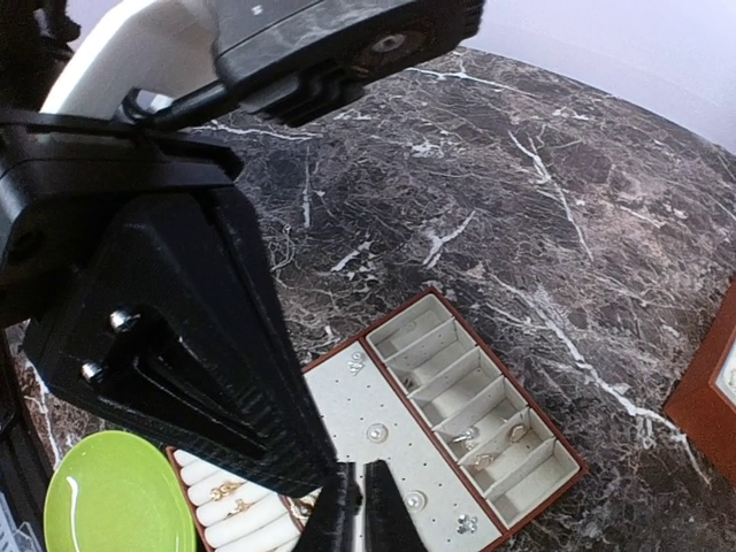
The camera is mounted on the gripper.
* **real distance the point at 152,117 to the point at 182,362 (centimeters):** 6.6
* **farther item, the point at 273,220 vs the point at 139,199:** point at 273,220
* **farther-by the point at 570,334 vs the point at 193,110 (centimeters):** 16.7
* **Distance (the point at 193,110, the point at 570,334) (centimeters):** 26.3
